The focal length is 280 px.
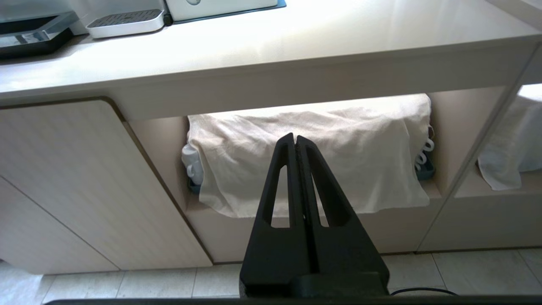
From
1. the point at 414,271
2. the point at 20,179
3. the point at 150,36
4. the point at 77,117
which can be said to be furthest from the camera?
the point at 414,271

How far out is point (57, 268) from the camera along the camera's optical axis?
1172mm

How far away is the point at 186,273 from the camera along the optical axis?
3.817 feet

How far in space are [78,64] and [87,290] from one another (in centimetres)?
102.1

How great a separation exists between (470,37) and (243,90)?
16.58 inches

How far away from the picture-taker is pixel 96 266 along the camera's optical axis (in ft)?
3.766

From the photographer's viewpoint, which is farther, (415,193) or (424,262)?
(424,262)

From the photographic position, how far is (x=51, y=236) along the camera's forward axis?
96.0 cm

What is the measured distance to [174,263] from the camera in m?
1.124

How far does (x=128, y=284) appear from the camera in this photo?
1.162 metres

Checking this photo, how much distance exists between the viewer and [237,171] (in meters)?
0.867

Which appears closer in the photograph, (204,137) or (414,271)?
(204,137)

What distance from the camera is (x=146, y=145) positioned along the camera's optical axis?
0.680m

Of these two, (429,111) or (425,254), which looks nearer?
(429,111)

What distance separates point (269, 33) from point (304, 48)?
11.2 cm

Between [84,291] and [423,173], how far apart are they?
140.3cm

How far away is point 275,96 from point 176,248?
74.8 centimetres

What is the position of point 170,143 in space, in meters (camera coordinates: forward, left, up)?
(0.805, 0.296, 0.036)

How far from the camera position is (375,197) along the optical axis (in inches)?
32.77

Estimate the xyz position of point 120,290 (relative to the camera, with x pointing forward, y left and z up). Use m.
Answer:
(1.147, 0.635, -0.563)

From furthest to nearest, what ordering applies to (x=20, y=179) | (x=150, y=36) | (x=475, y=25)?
(x=20, y=179)
(x=150, y=36)
(x=475, y=25)

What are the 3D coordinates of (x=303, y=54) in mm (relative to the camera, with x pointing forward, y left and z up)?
(509, -60, 187)

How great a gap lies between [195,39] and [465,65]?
0.554 meters
